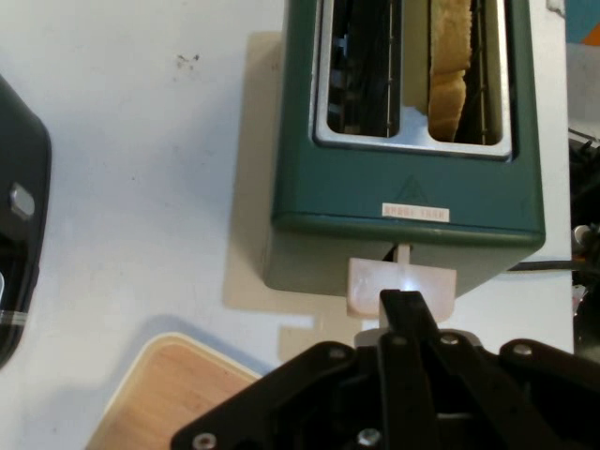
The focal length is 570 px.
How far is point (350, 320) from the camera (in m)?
0.39
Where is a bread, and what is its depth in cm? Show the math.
Location: (451, 14)
Edges: (429, 70), (465, 70)
Size in the image = 465 − 429 = 36 px
Real size ≈ 1.5 cm
Distance = focal length × real size / size in the image = 570 × 1.5 / 36 = 23.8 cm
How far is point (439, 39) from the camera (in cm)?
23.6
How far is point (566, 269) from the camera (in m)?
0.42
